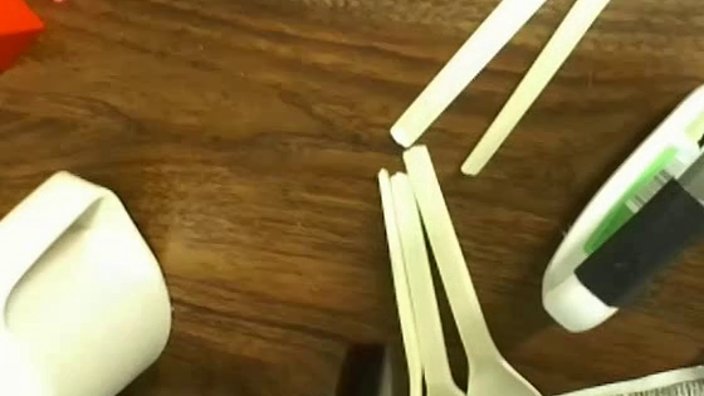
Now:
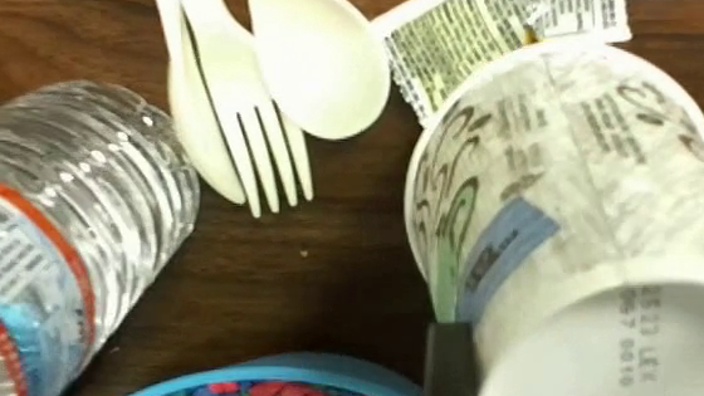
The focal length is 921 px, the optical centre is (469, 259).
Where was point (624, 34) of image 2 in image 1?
out of view
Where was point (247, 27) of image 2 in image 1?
[461, 387]
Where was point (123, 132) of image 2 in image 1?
out of view
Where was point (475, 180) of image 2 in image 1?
out of view
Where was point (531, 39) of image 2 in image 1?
out of view
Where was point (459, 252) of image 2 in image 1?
out of view
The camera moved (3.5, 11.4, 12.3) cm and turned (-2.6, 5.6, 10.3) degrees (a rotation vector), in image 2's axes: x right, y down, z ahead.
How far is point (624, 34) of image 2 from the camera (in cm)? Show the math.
Same point in image 1: out of view, so can't triangulate
Depth by eye: about 28.4 cm
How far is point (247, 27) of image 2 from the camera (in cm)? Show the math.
Same point in image 1: (461, 387)
Lens distortion: small
Corrected for the turn = (461, 387) rotated by (2.6, -5.6, -10.3) degrees = (391, 353)
Shift in y = 353 - 27 = 326 px
Pixels from centre = 353 - 259 = 94 px
Depth = (focal length * move down - pixels from centre * move ahead) / shift = (921 * 11.4 - 94 * 12.3) / 326 = (10499.4 - 1156.2) / 326 = 9343.2 / 326 = 28.7 cm
